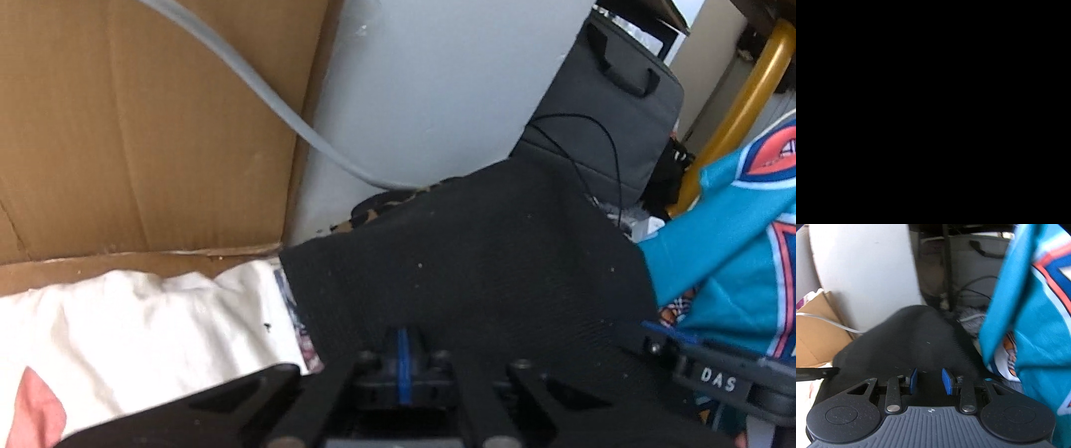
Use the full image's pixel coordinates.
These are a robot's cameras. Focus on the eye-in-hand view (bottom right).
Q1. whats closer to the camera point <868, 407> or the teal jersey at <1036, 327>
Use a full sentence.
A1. Measured from the camera, the closer of point <868, 407> and the teal jersey at <1036, 327> is point <868, 407>.

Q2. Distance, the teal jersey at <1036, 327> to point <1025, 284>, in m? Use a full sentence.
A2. Between the teal jersey at <1036, 327> and point <1025, 284>, the distance is 0.042 meters.

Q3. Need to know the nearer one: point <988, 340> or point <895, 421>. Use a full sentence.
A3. Point <988, 340> and point <895, 421> differ in depth, and the closer of them is point <895, 421>.

